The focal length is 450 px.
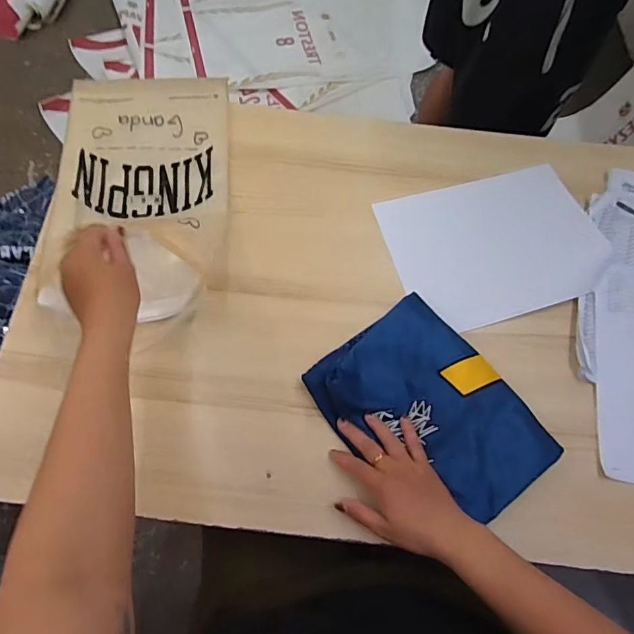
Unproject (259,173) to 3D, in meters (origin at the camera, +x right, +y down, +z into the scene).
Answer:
(-0.083, -0.204, 0.653)

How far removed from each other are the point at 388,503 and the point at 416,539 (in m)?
0.04

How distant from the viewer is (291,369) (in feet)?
1.79

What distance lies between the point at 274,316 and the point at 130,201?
0.852ft

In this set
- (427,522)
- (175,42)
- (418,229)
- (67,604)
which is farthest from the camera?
(175,42)

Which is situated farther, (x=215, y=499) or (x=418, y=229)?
(x=418, y=229)

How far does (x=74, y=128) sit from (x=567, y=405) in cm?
75.7

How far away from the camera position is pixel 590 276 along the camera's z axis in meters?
0.60

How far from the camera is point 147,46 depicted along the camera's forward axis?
180.8cm

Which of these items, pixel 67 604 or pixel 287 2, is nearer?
pixel 67 604

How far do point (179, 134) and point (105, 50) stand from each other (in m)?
1.50

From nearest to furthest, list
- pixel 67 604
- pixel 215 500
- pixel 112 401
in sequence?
pixel 67 604, pixel 112 401, pixel 215 500

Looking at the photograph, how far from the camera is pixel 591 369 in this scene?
55.7 centimetres

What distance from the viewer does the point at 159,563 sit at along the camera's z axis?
968 millimetres

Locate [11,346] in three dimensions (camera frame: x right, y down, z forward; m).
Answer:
(-0.372, 0.037, 0.533)

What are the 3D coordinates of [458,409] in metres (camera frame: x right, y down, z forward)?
(0.157, 0.104, 0.499)

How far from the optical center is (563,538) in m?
0.50

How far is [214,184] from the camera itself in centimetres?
63.9

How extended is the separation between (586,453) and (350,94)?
5.226 ft

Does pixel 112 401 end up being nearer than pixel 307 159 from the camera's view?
Yes

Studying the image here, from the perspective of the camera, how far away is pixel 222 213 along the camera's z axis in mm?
597

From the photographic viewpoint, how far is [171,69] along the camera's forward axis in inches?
69.37

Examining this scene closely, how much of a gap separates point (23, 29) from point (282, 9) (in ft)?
3.43
